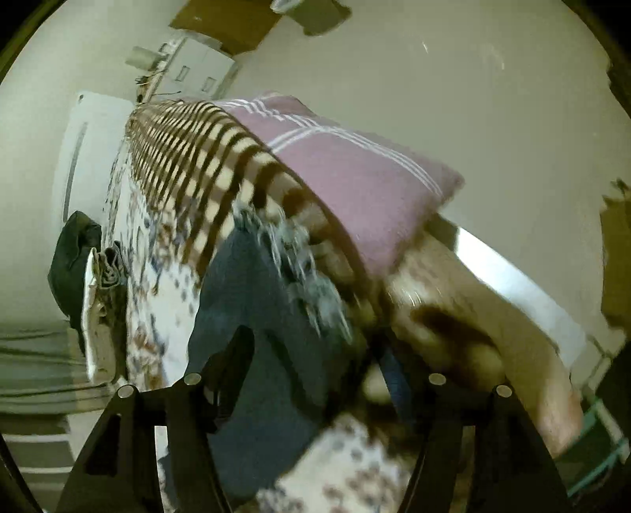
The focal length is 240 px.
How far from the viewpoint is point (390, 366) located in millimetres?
87

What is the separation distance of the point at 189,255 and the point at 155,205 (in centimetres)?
15.0

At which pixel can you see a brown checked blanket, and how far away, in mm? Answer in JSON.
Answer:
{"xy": [197, 158], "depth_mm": 231}

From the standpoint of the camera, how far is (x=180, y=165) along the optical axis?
0.840 ft

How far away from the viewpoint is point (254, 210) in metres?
0.16

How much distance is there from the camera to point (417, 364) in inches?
3.19

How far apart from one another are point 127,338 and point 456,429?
0.60m

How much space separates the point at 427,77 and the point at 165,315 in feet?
2.70

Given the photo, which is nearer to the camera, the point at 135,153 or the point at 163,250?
the point at 163,250

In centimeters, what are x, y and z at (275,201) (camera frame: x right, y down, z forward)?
(-2.6, -4.3, 15.3)

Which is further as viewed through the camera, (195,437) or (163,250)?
(163,250)

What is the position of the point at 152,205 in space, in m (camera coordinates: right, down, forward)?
(-0.240, -0.093, 0.294)

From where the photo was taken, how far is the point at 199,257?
0.665 ft

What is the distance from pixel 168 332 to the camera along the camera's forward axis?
0.24 metres

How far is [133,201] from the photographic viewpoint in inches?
15.22

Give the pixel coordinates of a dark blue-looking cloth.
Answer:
(256, 316)

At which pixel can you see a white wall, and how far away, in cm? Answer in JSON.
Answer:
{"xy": [434, 79], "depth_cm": 46.9}

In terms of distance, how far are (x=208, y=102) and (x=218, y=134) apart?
0.400 feet

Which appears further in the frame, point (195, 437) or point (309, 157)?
point (309, 157)

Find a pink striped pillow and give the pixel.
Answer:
(355, 174)

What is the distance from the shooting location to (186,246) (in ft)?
0.72
